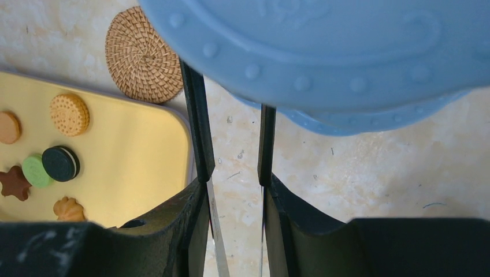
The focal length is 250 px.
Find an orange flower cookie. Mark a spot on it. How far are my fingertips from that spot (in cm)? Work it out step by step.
Where the fingertips would meet: pixel (238, 174), depth: about 14.9 cm
Orange flower cookie: pixel (67, 209), depth: about 32.3 cm
Forward = object depth - fingertip depth = 32.3 - 14.9 = 17.4 cm
Right of the fingertips: about -22.9 cm
Down from the fingertips: about 7.0 cm
Straight-line distance = sqrt(forward^2 + right^2 + down^2) = sqrt(17.4^2 + (-22.9)^2 + 7.0^2) = 29.6 cm
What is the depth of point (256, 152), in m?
0.258
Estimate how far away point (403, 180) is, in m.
0.229
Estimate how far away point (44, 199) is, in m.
0.342
